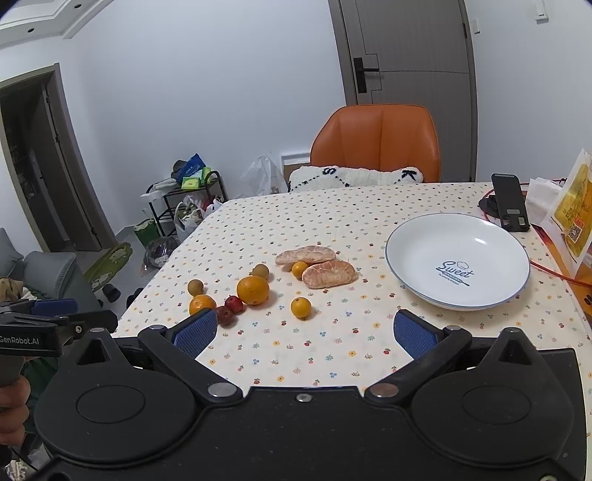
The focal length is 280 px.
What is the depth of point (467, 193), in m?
0.533
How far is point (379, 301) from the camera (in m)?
0.336
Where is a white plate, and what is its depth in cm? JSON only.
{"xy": [459, 261], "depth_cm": 35.8}
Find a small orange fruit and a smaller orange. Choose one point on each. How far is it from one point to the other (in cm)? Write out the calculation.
Small orange fruit: at (254, 288), depth ≈ 35.3 cm
Smaller orange: at (299, 268), depth ≈ 39.6 cm
Difference across the image ≈ 6.2 cm
Depth difference = 39.6 − 35.3 = 4.3 cm
Straight-line distance = √(difference across the image² + depth difference²) = √(6.2² + 4.3²) = 7.5 cm
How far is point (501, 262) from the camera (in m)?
0.324
